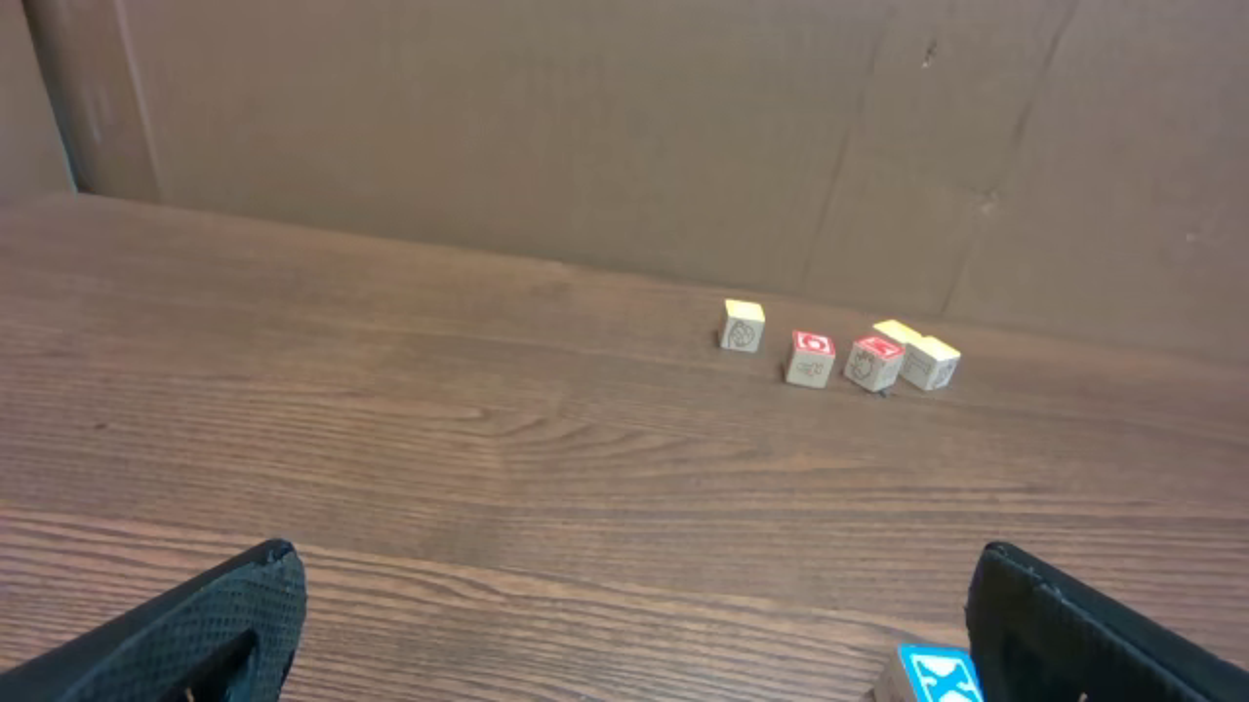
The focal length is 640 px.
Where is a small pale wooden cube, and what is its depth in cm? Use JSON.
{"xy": [812, 353], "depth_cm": 46.6}
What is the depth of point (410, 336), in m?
0.463
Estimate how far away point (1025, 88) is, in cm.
52.2
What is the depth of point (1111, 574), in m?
0.347
